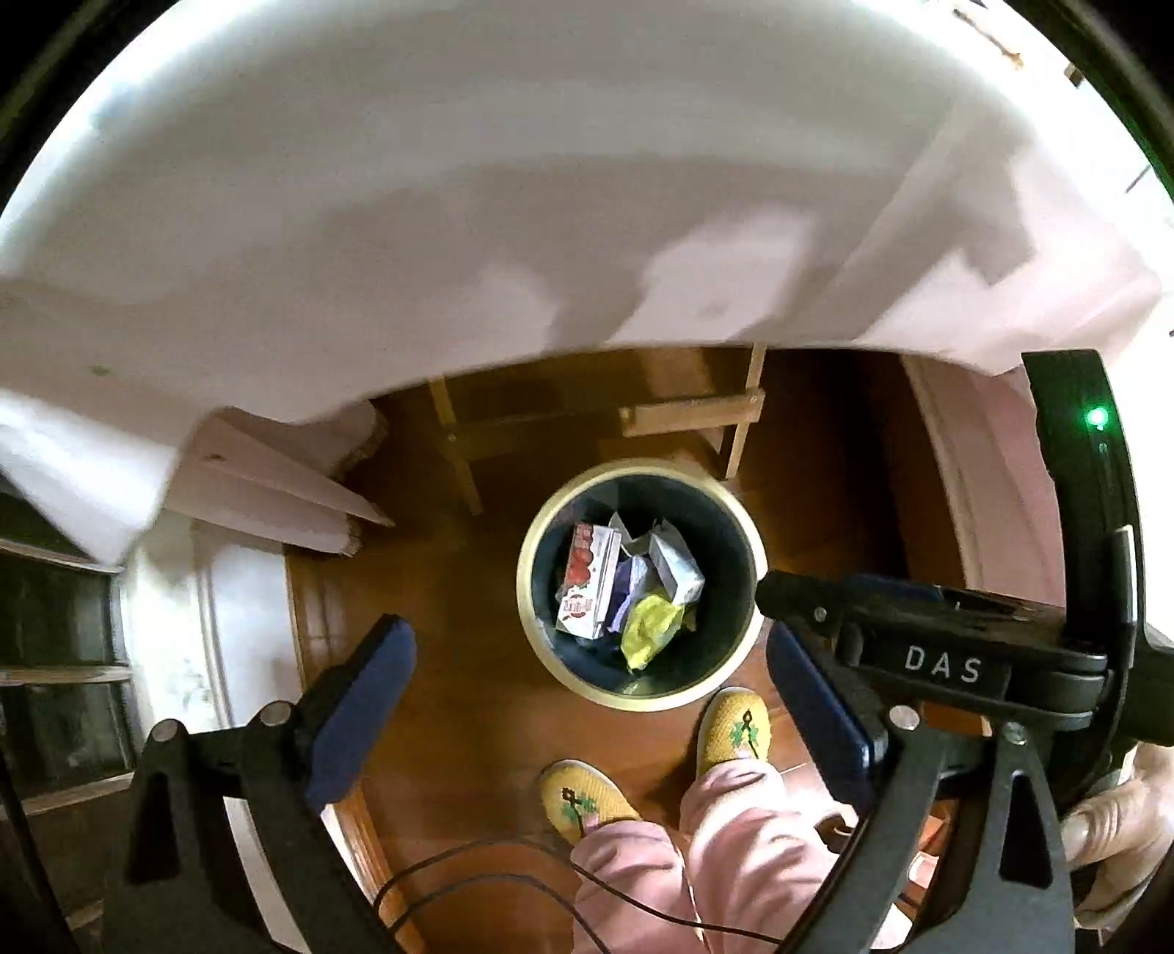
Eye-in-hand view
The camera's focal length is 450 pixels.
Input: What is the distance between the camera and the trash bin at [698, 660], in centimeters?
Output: Somewhere near 44.6 centimeters.
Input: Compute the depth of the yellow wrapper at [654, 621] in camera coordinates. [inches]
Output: About 19.9 inches.
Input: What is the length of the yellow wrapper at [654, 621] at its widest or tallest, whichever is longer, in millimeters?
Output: Best guess, 85 millimeters.
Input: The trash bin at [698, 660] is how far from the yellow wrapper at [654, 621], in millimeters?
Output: The distance is about 78 millimeters.
